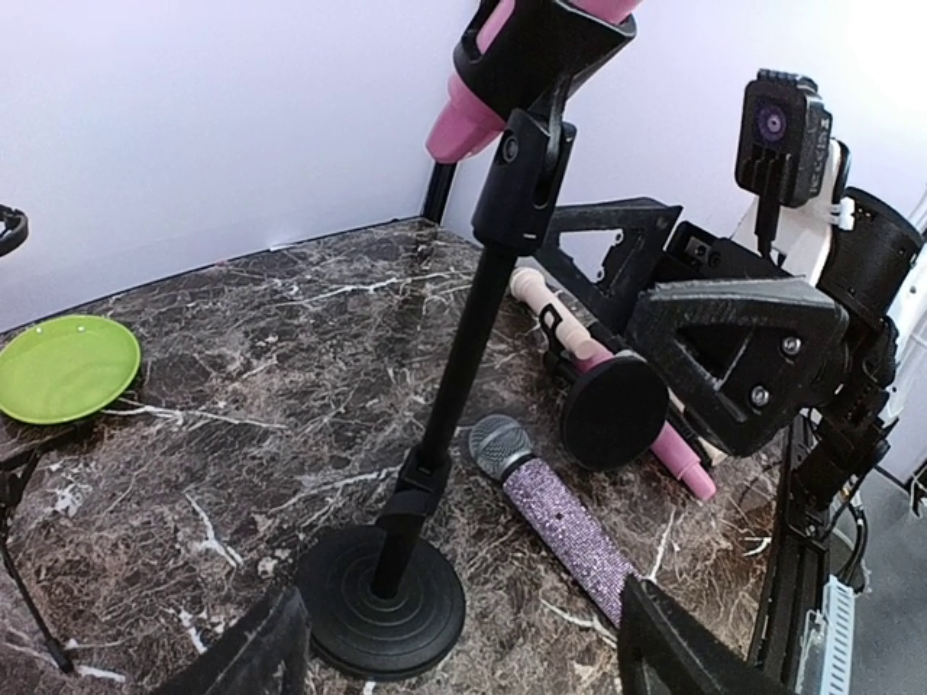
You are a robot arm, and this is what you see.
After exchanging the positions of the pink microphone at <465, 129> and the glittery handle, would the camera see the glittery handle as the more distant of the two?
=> no
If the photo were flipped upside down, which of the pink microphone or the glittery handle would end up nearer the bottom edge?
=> the pink microphone
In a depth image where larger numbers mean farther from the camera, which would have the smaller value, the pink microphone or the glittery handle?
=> the pink microphone
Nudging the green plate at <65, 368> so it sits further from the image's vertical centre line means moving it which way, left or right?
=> left
